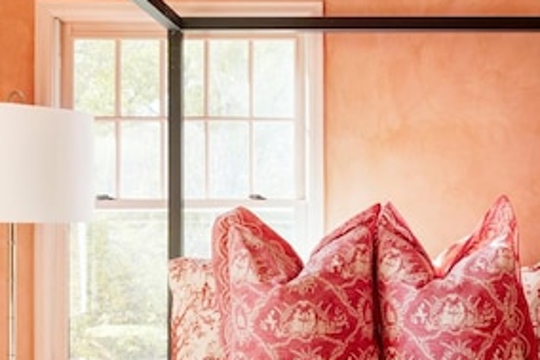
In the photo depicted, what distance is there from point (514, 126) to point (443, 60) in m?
0.38

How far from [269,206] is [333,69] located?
59cm

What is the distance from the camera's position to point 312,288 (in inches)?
73.2

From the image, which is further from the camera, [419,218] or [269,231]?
[419,218]

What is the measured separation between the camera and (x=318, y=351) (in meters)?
1.80

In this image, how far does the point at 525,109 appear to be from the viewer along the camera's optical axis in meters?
2.59

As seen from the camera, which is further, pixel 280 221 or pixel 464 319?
pixel 280 221

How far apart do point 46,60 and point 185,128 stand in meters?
0.58

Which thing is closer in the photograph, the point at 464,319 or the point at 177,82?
the point at 464,319

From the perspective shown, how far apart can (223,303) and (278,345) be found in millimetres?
315

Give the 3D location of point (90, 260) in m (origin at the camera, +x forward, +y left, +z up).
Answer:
(2.89, 0.70, -0.32)

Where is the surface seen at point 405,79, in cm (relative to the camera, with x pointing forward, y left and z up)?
(266, -53, 39)

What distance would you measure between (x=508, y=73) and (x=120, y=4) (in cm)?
153

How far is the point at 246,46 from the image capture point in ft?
9.24

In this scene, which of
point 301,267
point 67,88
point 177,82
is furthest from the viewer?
point 67,88

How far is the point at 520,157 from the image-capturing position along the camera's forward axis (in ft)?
8.48

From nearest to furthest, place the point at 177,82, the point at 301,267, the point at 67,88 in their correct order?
the point at 301,267 < the point at 177,82 < the point at 67,88

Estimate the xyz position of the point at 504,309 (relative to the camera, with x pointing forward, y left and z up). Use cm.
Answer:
(177, -63, -35)

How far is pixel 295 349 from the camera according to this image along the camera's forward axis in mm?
1806

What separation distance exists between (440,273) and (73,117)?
4.03 feet

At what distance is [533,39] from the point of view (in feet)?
8.52

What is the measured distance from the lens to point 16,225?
2639 mm

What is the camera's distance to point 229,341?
6.30 ft
